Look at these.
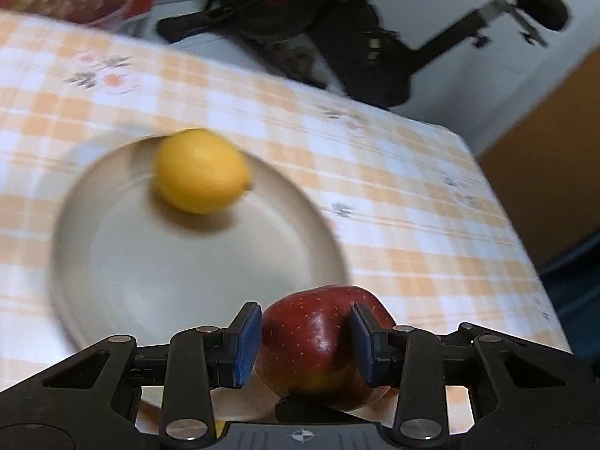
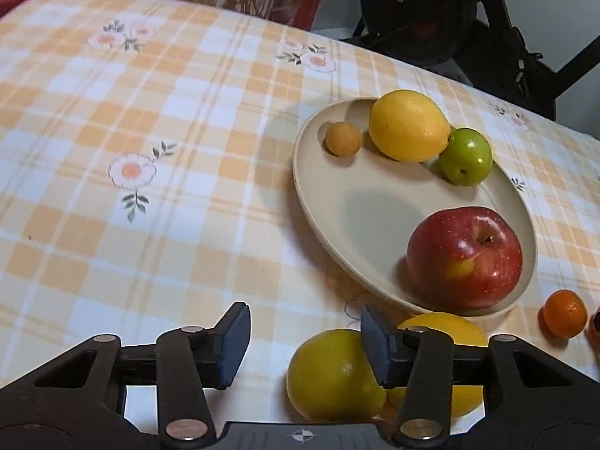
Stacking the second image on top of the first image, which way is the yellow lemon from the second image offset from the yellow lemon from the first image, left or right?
right

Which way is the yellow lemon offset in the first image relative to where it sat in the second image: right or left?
left

